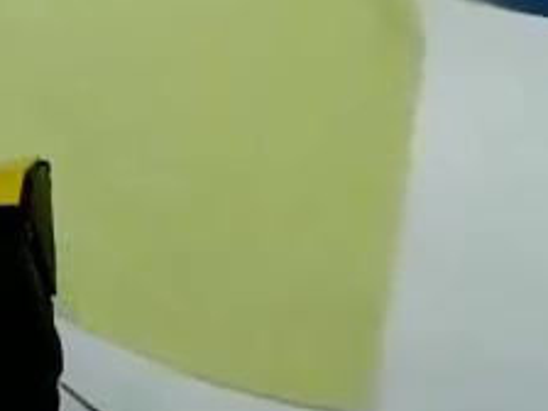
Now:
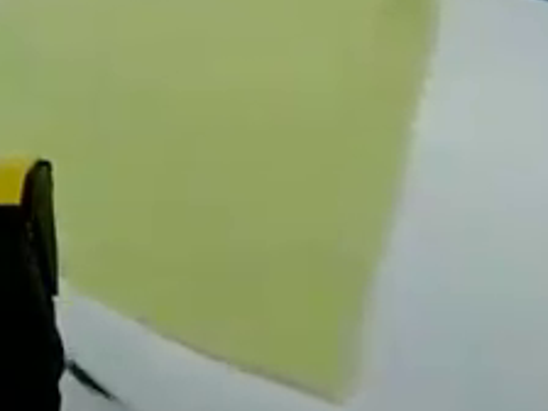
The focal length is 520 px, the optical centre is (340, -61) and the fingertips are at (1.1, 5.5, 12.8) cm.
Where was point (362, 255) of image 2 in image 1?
[367, 277]
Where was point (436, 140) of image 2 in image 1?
[434, 159]
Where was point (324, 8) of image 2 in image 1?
[310, 34]
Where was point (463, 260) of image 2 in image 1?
[470, 274]
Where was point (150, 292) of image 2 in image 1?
[154, 325]
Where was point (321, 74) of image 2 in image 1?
[313, 100]
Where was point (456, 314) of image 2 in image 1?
[466, 326]
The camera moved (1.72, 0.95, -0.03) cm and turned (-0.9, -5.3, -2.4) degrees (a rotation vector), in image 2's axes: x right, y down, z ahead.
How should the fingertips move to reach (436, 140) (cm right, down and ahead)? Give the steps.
In image 1: (434, 159)
Lens distortion: noticeable, but triangulation still works here
With the camera's turn undone = (434, 159) rotated by (0.9, 5.3, 2.4) degrees = (474, 159)
Shift in x = 474 − 436 = 38 px
Pixels from centre = 474 − 340 = 134 px
Depth = (focal length × move right − pixels from centre × move ahead) ÷ shift = (520 × 1.72 − 134 × (-0.03)) ÷ 38 = (894.4 − (-4.02)) ÷ 38 = 898.42 ÷ 38 = 23.6 cm
Right of the camera ≈ 4.7 cm
Down from the camera ≈ 9.7 cm
From the fingertips = (right, down, depth) − fingertips = (4.7, 9.7, 23.6) − (1.1, 5.5, 12.8) = (3.6, 4.2, 10.8) cm
Would closing now pinch that exact spot? no
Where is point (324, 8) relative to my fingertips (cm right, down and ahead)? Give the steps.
In image 1: (310, 34)
Lens distortion: small
With the camera's turn undone = (310, 34) rotated by (0.9, 5.3, 2.4) degrees = (354, 25)
Shift in x = 354 − 324 = 30 px
Pixels from centre = 354 − 340 = 14 px
Depth = (focal length × move right − pixels from centre × move ahead) ÷ shift = (520 × 1.72 − 14 × (-0.03)) ÷ 30 = (894.4 − (-0.42)) ÷ 30 = 894.82 ÷ 30 = 29.8 cm
Right of the camera = (x − centre x) × depth ÷ focal length = (324 − 340) × 29.8 ÷ 520 = -0.9 cm
Down from the camera = (y − centre y) × depth ÷ focal length = (8 − (-61)) × 29.8 ÷ 520 = 4.0 cm
From the fingertips = (right, down, depth) − fingertips = (-0.9, 4.0, 29.8) − (1.1, 5.5, 12.8) = (-2.0, -1.5, 17.0) cm
Would closing now pinch that exact spot? no
